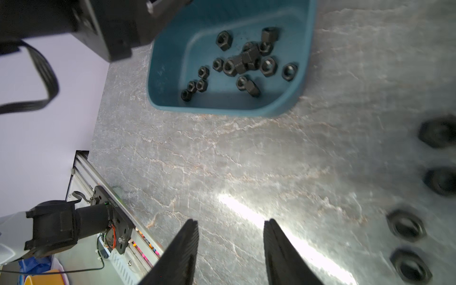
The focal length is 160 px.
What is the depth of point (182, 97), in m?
0.290
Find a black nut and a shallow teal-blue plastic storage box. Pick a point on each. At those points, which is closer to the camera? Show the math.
Black nut: pixel (406, 225), depth: about 13.7 cm
Shallow teal-blue plastic storage box: pixel (186, 49), depth: about 29.2 cm
Compare the depths: 13.7 < 29.2
Answer: black nut
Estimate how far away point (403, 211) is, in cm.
14.3
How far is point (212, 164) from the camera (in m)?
0.257
